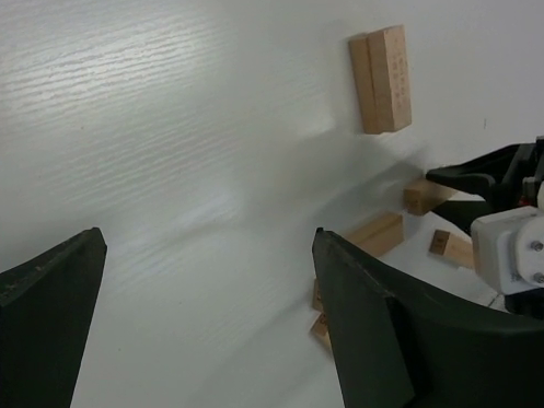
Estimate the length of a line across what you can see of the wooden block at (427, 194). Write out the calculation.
Physical size ≈ 3.0 cm
Opposite edges: (417, 179), (436, 207)
Apparent size = √((436 - 417)² + (207 - 179)²) = 34 px
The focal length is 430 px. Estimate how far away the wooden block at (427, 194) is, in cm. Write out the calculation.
Distance = focal length × physical size / apparent size = 430 × 3.0 / 34 = 37.9 cm
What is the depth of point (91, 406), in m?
0.235
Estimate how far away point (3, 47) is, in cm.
18.8
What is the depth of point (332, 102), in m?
0.315
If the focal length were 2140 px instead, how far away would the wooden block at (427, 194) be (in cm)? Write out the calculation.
Distance = focal length × physical size / apparent size = 2140 × 3.0 / 34 = 188.8 cm
